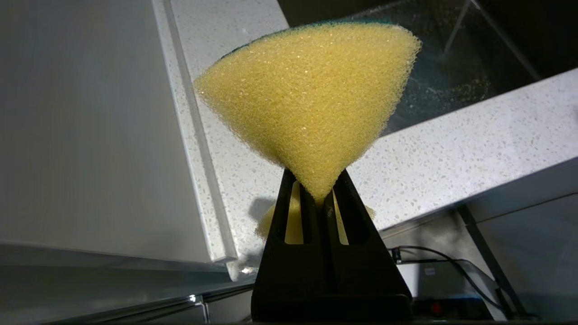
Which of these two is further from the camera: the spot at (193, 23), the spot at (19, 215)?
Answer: The spot at (193, 23)
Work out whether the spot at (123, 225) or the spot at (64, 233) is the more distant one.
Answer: The spot at (123, 225)
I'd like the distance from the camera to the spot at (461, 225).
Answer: About 43.7 inches
